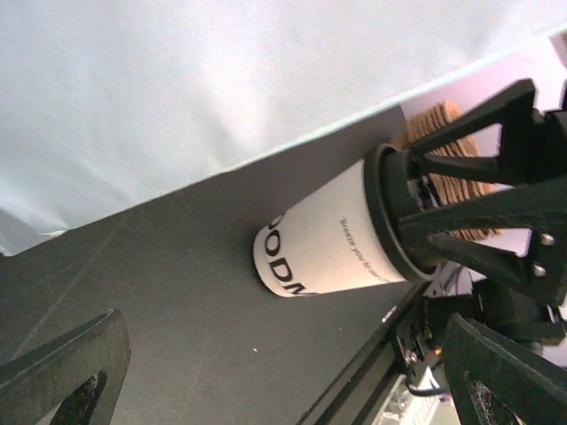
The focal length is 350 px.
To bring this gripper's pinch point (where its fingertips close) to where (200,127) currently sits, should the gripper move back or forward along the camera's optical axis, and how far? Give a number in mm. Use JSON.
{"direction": "back", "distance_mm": 25}

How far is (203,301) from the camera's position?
221mm

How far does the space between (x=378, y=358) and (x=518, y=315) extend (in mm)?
150

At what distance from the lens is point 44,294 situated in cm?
15.8

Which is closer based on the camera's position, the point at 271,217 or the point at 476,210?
the point at 476,210

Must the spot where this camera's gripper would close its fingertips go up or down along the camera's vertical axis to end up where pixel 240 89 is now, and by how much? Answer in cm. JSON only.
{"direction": "up", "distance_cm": 5.6}

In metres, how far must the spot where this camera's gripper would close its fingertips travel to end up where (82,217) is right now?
0.074

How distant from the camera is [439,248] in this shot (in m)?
0.178

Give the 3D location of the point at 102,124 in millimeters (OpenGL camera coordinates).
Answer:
(-41, 20, -78)

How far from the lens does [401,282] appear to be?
0.451 meters

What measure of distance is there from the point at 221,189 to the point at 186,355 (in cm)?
11.6

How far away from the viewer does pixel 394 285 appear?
0.434 metres

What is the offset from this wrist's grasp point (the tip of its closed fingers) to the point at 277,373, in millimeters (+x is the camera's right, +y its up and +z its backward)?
(-6, -82, -156)

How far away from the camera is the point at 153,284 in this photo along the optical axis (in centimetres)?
19.9

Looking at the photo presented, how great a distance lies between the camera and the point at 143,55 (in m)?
0.063

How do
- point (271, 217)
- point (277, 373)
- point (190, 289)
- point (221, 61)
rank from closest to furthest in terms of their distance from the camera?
point (221, 61) → point (190, 289) → point (277, 373) → point (271, 217)

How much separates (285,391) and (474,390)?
0.197 metres

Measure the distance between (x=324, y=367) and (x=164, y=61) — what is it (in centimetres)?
28.3

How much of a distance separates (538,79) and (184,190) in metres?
0.653

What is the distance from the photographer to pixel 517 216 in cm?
14.3

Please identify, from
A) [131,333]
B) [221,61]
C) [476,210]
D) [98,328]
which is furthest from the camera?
[131,333]

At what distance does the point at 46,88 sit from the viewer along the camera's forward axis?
2.96 inches

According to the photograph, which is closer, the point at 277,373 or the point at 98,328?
the point at 98,328

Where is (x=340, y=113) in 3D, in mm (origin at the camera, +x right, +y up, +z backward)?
(10, 18, -61)

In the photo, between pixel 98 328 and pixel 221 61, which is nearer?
pixel 221 61

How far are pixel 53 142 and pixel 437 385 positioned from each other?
1.616 ft

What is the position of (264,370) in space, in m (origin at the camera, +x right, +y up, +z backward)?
(-0.014, -0.109, -0.243)
